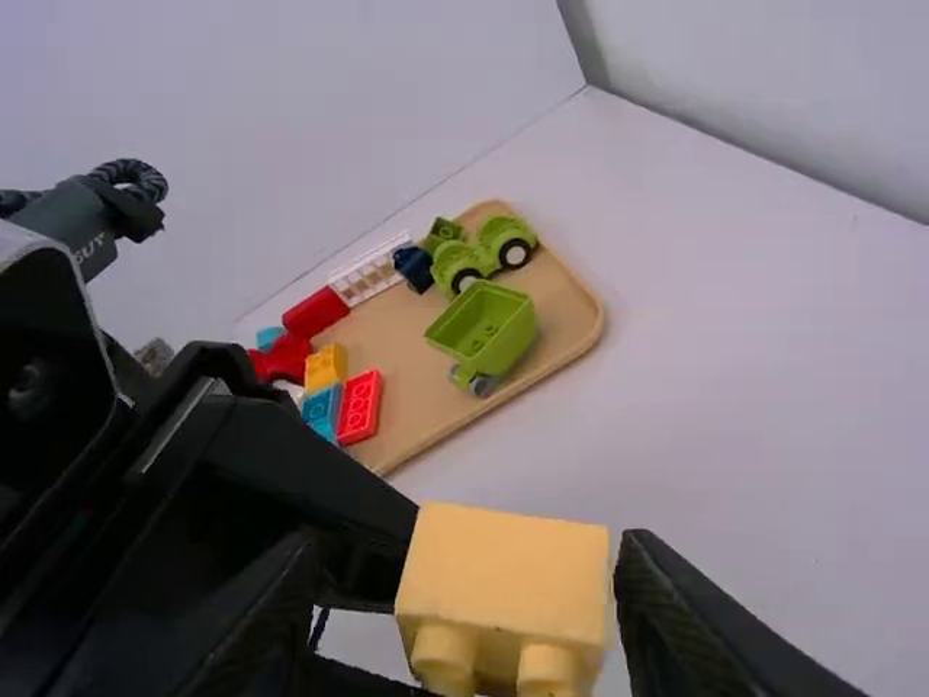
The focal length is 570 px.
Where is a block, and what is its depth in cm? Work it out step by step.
Location: (504, 574)
Endpoints: (396, 594), (605, 616)
Span in pixels = sqrt((605 - 396)**2 + (616 - 594)**2) = 210 px
Actual span ~ 3.2 cm
Distance = focal length * actual span / span in pixels = 570 * 3.2 / 210 = 8.7 cm
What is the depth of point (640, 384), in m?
0.361
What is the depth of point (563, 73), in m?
0.681
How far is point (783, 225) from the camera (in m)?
0.393
